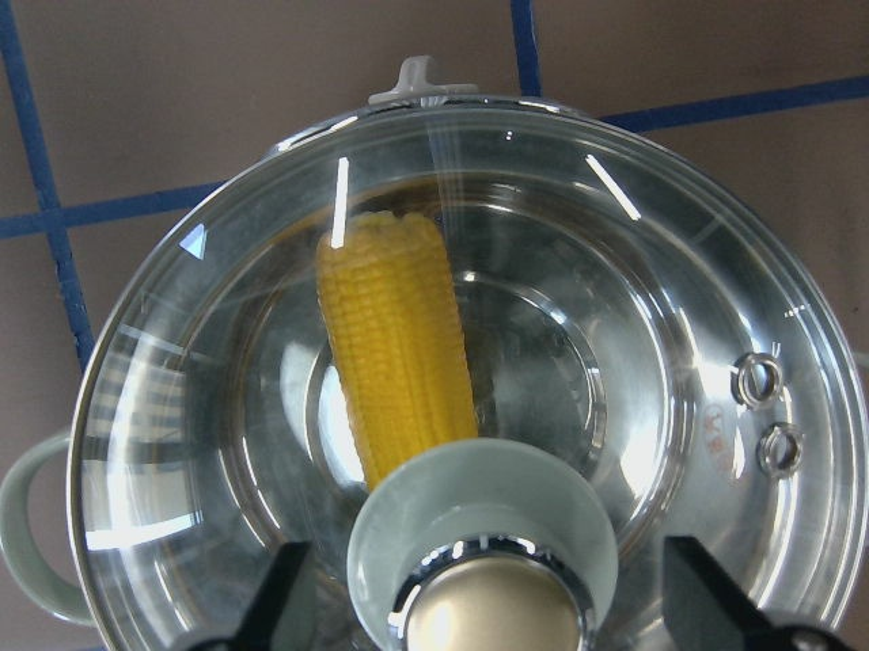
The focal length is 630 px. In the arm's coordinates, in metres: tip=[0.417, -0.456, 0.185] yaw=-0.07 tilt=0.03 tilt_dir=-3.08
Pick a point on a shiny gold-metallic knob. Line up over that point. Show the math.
Shiny gold-metallic knob: pixel (489, 619)
Going straight down, the gripper lands at: (485, 556)
Gap right in the picture ≈ 0.000 m
Gap up in the picture ≈ -0.008 m
Picture right, in the arm's axes = (cos(yaw), sin(yaw)) = (cos(-0.07), sin(-0.07)) = (0.998, -0.070)
Picture up, in the arm's axes = (-sin(yaw), cos(yaw)) = (0.070, 0.998)
Move = gap right × picture right + gap up × picture up = 0.000 × (0.998, -0.070) + (-0.008) × (0.070, 0.998) = (-0.001, -0.008) m
Goal = tip + move = (0.417, -0.456) + (-0.001, -0.008) = (0.416, -0.464) m
Distance to move = √((-0.001)² + (-0.008)²) = 0.008 m
Lined up before the move (within 0.02 m)? 0.008 < 0.02, so yes
